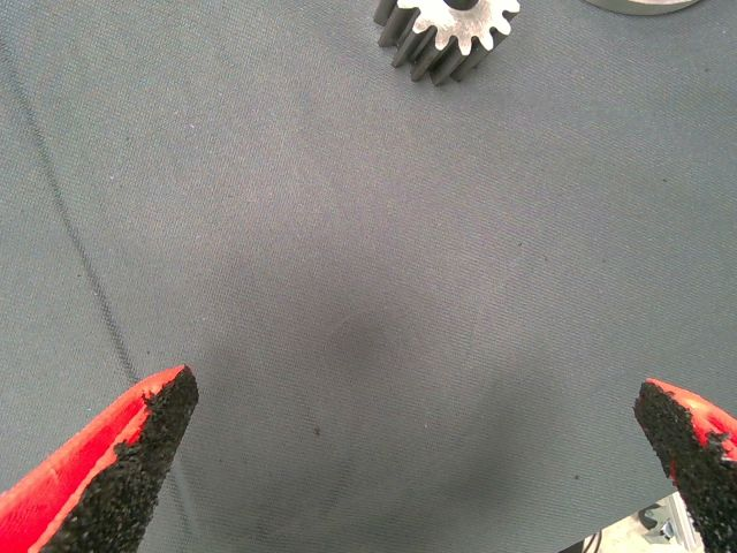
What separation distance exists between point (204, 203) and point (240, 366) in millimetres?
54

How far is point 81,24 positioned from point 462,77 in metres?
0.12

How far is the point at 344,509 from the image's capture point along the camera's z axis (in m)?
0.15

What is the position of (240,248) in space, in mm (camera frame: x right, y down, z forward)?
(-44, -11, 144)

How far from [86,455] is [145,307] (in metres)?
0.08

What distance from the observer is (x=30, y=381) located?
0.432 feet

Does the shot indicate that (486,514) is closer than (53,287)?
No

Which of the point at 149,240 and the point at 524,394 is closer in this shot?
the point at 149,240

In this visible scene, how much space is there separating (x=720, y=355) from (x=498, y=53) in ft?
0.51

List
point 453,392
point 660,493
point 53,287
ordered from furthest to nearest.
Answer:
point 660,493 → point 453,392 → point 53,287

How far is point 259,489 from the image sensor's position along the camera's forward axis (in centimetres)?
14.8

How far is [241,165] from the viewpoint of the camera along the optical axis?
0.14 metres

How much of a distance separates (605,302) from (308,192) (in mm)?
122

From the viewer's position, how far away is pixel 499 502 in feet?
0.56

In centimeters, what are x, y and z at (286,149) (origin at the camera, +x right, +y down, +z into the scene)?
(-2.9, -4.3, 14.6)

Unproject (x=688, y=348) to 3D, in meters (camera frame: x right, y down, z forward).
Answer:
(0.131, 0.028, 0.186)

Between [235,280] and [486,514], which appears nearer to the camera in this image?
[235,280]

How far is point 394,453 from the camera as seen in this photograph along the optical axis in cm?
15.9

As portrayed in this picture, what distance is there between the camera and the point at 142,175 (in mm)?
137

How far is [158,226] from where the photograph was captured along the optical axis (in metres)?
0.14

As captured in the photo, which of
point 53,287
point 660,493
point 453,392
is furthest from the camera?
point 660,493

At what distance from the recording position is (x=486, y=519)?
168 millimetres

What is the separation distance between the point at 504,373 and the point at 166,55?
15.7cm
